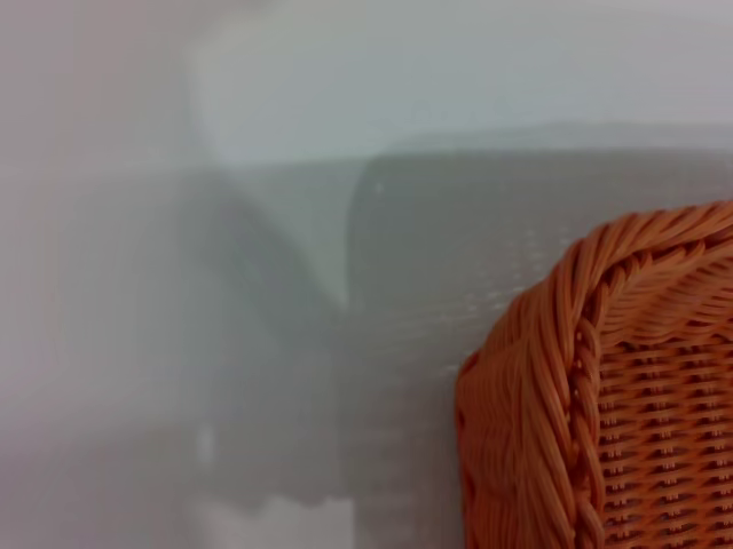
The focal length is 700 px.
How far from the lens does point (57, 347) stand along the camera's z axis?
23.3 centimetres

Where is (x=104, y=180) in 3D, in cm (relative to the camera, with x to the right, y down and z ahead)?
(-8.8, -3.4, 24.3)

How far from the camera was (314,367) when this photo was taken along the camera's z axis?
0.254m

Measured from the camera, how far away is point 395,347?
0.864ft

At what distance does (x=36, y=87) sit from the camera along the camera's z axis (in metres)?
0.242

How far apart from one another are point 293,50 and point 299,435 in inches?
5.55

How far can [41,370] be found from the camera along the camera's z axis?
23.2 cm

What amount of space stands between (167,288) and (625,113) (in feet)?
0.687

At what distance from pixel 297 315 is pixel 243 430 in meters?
0.045

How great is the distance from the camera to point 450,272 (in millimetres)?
271

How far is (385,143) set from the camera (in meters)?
0.268

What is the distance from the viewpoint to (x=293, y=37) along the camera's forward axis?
0.850 ft

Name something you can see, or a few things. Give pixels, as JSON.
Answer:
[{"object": "orange basket", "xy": [596, 390]}]

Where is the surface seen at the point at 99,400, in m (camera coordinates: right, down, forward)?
(-0.087, 0.041, 0.234)

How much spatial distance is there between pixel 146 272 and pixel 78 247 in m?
0.023
